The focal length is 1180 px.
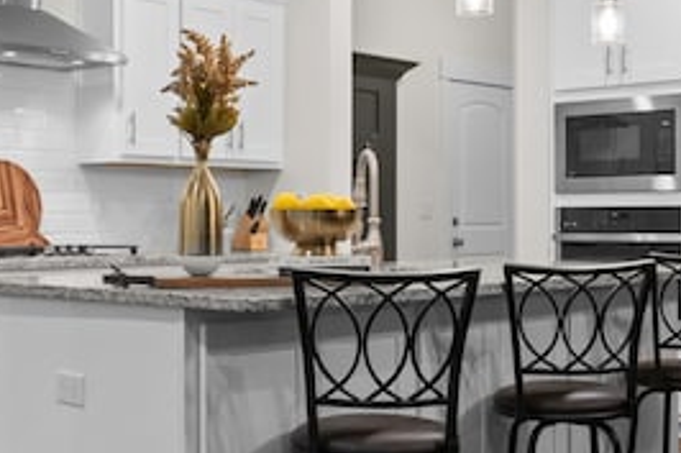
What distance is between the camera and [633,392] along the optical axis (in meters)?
3.24

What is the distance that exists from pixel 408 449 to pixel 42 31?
11.0 ft

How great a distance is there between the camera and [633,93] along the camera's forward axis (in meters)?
6.25

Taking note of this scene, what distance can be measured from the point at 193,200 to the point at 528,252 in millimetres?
3713

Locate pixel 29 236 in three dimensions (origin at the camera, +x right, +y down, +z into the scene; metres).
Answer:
(-1.50, 0.05, 5.64)

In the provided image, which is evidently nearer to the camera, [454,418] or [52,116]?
[454,418]

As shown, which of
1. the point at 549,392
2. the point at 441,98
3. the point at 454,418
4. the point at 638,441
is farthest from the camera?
the point at 441,98

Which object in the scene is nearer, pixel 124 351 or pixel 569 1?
pixel 124 351

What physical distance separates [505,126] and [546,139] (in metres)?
2.06

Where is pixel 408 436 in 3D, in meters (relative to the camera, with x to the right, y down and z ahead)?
(0.15, 0.47, 2.67)

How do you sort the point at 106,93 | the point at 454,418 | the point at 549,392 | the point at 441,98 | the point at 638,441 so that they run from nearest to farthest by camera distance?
the point at 454,418 < the point at 549,392 < the point at 638,441 < the point at 106,93 < the point at 441,98

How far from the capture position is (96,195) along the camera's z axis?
6.05 metres

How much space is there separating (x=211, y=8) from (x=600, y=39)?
2.35 metres

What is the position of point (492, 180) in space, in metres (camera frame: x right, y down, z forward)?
(1.07, -0.33, 8.37)

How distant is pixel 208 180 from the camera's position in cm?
318

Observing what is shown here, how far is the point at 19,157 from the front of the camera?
571 cm

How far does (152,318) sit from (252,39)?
149 inches

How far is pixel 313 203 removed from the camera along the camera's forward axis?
132 inches

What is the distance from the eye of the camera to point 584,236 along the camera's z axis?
21.1 ft

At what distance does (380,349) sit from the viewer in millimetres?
3214

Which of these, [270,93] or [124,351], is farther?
[270,93]

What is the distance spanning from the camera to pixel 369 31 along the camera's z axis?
25.9 ft

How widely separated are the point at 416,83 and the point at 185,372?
553 cm
